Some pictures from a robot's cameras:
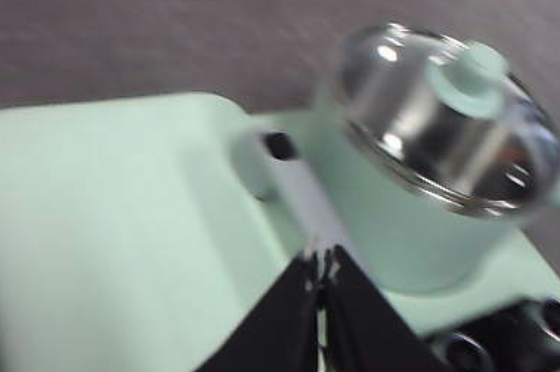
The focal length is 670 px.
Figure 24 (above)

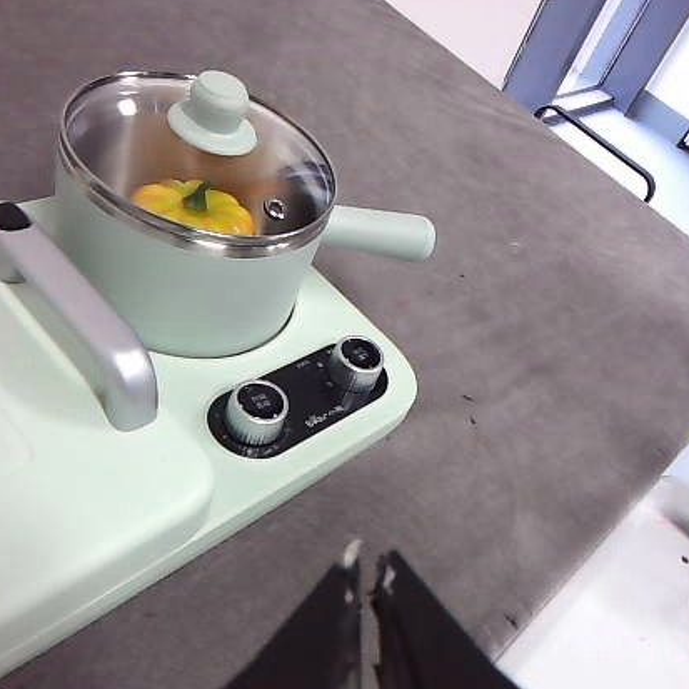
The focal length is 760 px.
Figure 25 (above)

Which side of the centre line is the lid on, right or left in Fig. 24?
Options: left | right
right
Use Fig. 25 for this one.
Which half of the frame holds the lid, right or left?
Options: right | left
left
